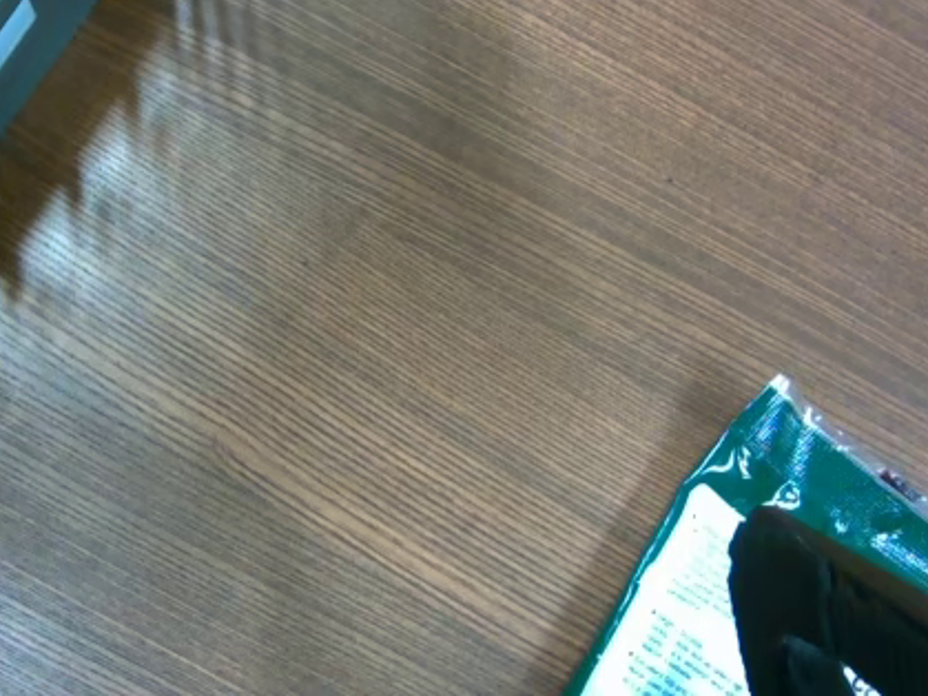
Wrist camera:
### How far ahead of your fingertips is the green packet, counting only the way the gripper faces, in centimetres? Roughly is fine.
13 cm

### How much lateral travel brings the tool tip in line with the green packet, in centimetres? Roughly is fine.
15 cm right

